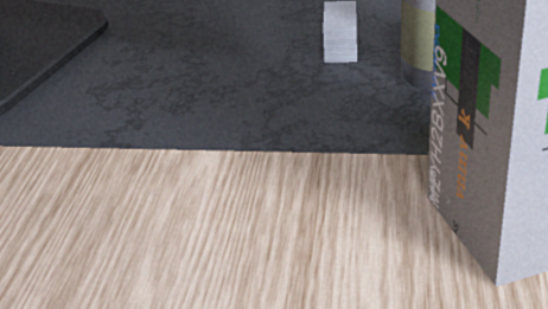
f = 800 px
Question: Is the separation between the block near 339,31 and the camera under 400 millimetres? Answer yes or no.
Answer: No.

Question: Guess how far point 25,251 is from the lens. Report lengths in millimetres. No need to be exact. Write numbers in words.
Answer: Four hundred thirty-five millimetres.

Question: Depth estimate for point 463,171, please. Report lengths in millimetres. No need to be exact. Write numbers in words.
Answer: Three hundred ninety-one millimetres.

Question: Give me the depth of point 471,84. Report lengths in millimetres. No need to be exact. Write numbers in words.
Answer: Three hundred sixty millimetres.

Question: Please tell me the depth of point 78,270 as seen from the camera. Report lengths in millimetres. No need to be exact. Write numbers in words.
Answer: Four hundred twenty millimetres.

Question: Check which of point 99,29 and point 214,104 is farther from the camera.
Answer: Point 99,29.

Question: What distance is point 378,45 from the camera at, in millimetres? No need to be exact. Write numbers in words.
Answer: Five hundred ninety-nine millimetres.

